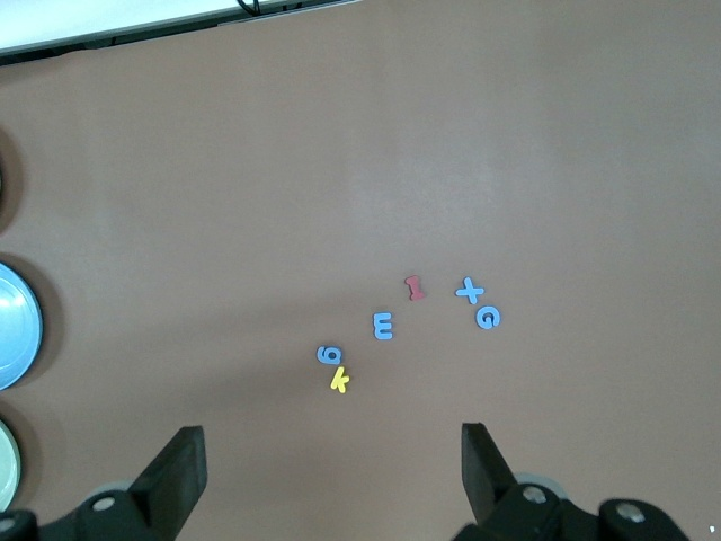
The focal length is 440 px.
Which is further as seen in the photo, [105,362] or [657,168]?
[105,362]

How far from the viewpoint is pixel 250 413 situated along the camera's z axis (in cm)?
62.1

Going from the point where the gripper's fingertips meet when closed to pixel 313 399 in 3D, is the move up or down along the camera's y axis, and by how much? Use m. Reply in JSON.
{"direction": "down", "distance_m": 0.120}

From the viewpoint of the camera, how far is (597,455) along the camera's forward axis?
2.005 feet

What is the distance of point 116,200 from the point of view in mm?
604

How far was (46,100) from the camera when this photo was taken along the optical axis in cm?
59.6

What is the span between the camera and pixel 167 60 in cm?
58.8

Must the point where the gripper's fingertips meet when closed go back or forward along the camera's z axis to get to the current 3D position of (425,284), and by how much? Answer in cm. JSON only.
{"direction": "forward", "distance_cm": 43.7}

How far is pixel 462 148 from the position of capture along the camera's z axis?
0.586 metres

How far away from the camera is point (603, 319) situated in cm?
59.7

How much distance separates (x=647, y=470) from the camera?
0.611 m

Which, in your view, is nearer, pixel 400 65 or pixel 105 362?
pixel 400 65

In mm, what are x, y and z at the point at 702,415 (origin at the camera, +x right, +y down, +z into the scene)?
(473, 199, 602)

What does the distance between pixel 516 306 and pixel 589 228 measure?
0.144m

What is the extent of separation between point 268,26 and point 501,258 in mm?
444

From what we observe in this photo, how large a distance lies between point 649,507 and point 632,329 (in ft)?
1.932

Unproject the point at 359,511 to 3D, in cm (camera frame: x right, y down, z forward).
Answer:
(-0.5, 34.5, 62.7)

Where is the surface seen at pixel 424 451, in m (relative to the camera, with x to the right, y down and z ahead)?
(0.087, 0.255, 0.618)

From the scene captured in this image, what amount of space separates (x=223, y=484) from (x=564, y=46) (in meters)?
0.770

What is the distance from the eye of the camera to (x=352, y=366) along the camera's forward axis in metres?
0.612

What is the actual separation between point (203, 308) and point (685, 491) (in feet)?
2.389

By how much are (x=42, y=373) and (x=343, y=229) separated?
1.589 ft

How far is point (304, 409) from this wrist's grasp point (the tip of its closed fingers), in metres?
0.480

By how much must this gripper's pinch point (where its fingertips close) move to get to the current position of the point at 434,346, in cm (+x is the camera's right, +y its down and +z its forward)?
(11.0, 4.4, 44.3)
